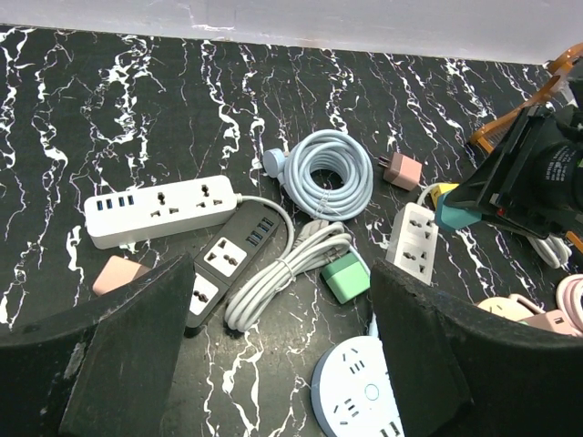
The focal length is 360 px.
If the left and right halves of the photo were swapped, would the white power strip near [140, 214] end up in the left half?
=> no
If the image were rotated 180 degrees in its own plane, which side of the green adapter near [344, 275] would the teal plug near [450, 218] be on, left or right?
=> left
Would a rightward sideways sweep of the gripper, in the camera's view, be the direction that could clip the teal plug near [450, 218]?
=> yes
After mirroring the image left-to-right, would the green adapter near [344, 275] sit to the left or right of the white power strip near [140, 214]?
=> left
